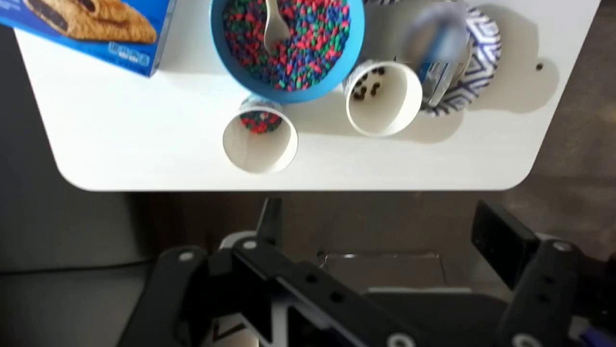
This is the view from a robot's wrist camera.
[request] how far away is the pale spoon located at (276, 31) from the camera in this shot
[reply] 43 cm.
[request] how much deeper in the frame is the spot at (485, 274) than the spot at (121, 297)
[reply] 88 cm farther.
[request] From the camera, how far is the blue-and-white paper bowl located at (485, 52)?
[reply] Depth: 48 cm.
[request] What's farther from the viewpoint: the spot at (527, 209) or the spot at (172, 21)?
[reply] My answer is the spot at (527, 209).
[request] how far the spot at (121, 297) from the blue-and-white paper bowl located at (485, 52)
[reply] Around 107 cm.
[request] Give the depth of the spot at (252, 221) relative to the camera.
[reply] It's roughly 156 cm from the lens.
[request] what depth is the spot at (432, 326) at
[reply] Close to 8 cm.
